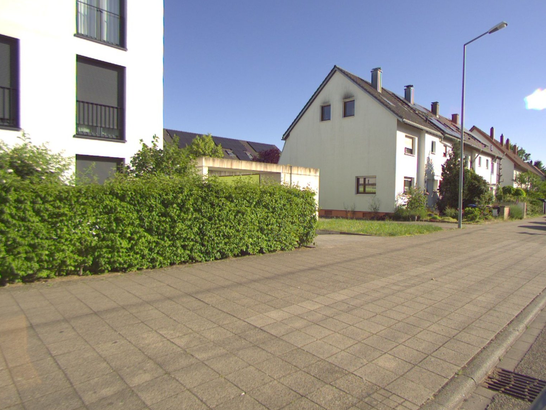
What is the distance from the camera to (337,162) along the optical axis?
85.8ft

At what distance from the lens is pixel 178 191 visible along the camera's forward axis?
6.74m

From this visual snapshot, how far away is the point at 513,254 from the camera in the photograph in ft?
29.8

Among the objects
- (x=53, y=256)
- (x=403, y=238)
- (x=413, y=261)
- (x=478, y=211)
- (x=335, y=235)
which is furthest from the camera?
(x=478, y=211)

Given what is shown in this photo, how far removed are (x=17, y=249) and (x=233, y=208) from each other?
12.1 feet

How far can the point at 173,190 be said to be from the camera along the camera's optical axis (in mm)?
6586

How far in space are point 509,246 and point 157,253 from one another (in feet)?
33.1

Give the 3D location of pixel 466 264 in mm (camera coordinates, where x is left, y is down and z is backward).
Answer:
(-4248, 1250, -7628)

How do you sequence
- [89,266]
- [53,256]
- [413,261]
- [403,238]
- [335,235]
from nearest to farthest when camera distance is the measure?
1. [53,256]
2. [89,266]
3. [413,261]
4. [403,238]
5. [335,235]

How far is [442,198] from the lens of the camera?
25.5m

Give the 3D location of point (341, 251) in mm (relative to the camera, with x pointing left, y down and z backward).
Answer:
(-1677, 1091, -8546)

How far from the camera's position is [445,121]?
3323 centimetres

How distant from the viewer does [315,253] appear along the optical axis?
813 centimetres

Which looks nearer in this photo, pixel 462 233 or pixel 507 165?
pixel 462 233

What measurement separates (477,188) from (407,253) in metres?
19.9

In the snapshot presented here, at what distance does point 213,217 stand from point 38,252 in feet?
9.73

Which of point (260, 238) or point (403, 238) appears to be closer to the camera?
point (260, 238)

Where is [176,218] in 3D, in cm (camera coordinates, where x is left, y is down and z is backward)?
(181, 25, -669)

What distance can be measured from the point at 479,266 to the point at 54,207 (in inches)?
318

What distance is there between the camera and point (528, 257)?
344 inches

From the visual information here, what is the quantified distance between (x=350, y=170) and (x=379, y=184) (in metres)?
2.56

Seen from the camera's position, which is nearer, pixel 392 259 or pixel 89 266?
pixel 89 266

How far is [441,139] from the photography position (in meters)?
26.7
